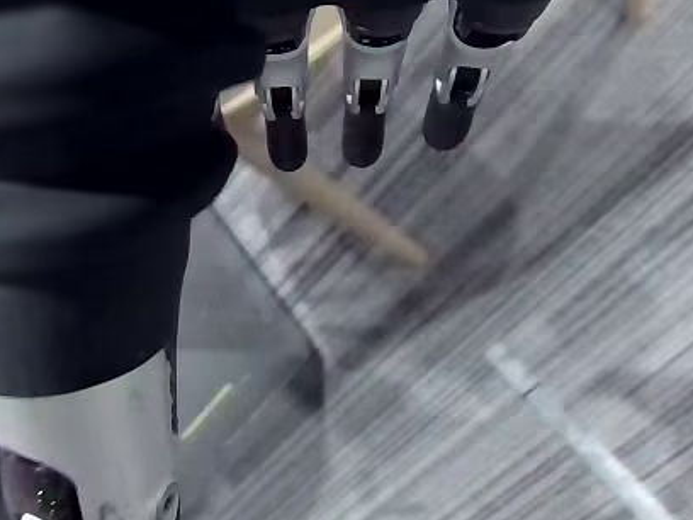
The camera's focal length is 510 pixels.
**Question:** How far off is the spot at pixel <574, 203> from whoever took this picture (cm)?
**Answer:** 58.3 cm.

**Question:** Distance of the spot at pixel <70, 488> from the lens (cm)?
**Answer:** 9.1 cm.

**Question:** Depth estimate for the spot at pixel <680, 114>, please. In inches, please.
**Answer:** 21.9 in.

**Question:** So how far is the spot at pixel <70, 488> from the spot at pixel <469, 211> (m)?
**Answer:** 0.579 m.

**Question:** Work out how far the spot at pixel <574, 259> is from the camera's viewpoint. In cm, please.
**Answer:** 57.2 cm.

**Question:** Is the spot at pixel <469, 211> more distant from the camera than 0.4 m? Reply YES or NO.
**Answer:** YES.

